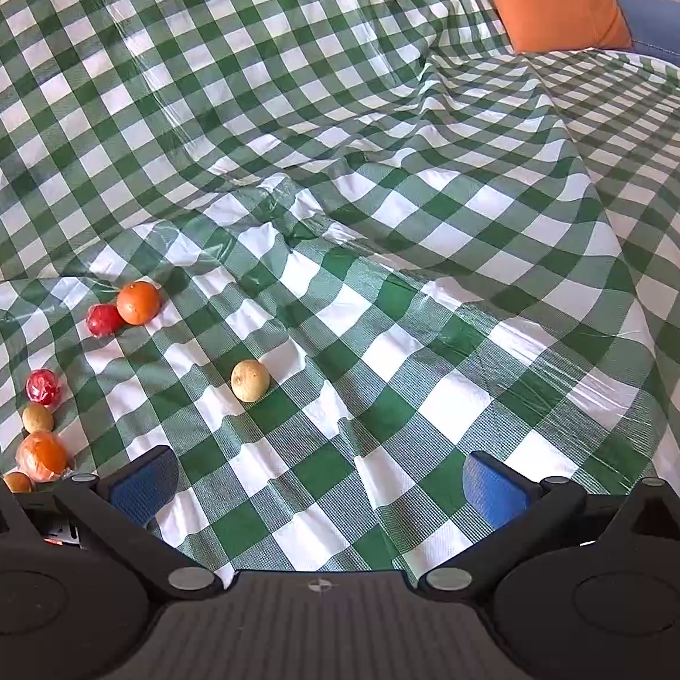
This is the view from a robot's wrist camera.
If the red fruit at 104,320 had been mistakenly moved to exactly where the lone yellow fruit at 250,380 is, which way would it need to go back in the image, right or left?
left

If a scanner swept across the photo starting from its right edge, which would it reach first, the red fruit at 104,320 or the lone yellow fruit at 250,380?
the lone yellow fruit

